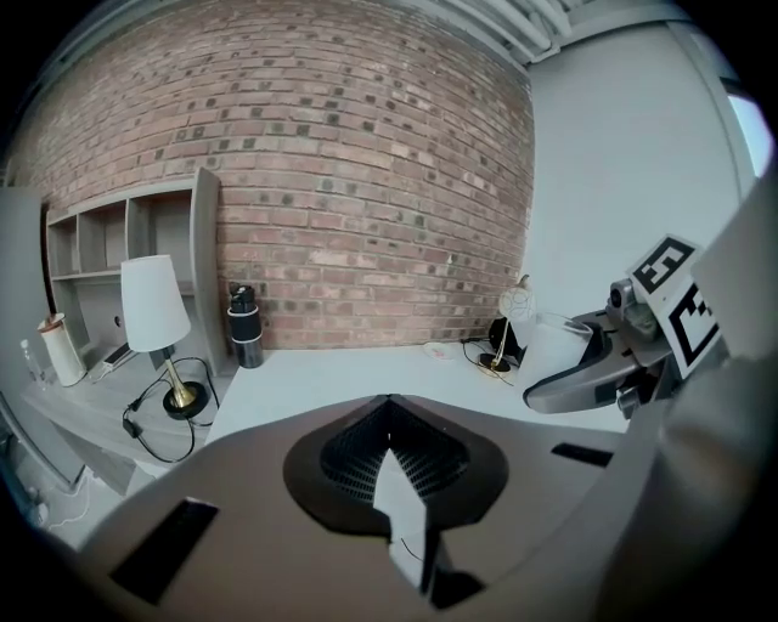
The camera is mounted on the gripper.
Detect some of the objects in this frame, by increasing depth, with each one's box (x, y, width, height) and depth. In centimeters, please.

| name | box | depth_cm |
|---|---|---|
| black water bottle | [227, 283, 36, 85] | 43.1 |
| white table lamp | [479, 275, 56, 98] | 52.3 |

